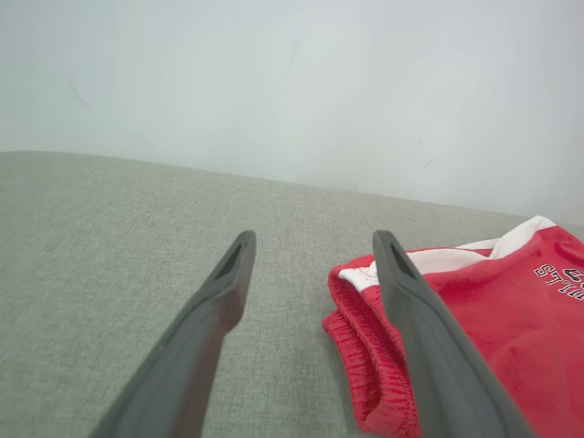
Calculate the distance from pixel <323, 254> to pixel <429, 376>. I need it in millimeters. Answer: 172 millimeters
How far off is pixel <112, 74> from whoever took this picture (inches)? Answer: 16.7 inches
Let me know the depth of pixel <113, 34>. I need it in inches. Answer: 15.7 inches
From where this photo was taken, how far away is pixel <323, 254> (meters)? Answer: 0.233 meters
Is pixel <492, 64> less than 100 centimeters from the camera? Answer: yes
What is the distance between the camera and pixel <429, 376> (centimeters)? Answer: 6.1 centimeters
